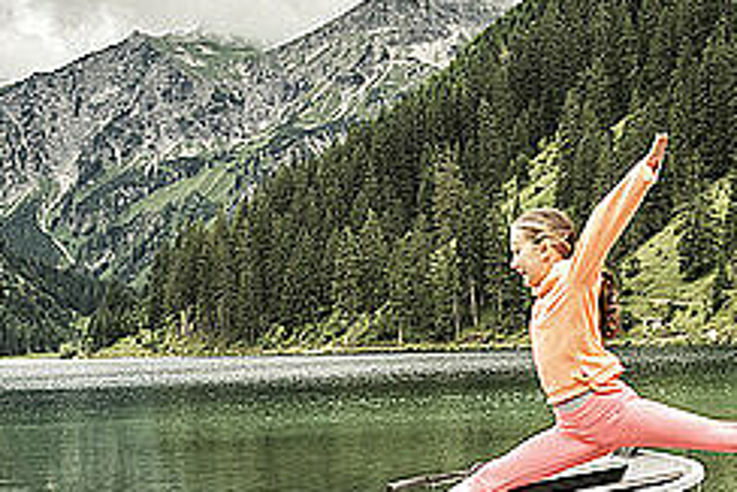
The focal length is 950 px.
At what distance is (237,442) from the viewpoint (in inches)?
1418

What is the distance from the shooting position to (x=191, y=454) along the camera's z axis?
111 ft

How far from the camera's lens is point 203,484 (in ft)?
90.0

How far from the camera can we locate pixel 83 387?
3207 inches

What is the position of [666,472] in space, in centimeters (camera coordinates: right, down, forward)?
(276, 211, 841)

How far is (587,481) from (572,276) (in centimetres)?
311

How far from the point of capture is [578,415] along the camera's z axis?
21.3 feet

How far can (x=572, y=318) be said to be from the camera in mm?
6333

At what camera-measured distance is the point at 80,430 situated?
45305 millimetres

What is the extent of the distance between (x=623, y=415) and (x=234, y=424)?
37261 mm

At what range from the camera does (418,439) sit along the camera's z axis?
32.8m

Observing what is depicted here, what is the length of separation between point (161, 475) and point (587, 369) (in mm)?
25629

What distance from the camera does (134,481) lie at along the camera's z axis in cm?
2921

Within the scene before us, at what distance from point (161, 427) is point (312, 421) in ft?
24.7

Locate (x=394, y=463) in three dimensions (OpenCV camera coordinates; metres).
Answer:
(0.80, 6.50, 27.68)

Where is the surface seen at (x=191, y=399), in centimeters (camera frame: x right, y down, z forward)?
(-1064, 960, 5871)

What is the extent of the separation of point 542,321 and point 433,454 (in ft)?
76.0
